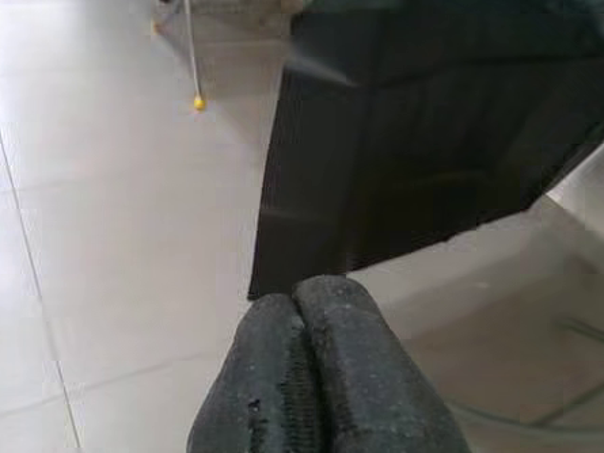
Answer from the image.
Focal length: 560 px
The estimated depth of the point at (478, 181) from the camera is 84.6 centimeters.
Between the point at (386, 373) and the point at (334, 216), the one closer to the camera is the point at (386, 373).
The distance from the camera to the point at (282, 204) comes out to 65.5 centimeters.
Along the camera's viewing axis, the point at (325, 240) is 67.7 centimeters out.
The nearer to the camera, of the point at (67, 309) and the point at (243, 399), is the point at (243, 399).
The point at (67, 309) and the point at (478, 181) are 71.3 centimeters apart.
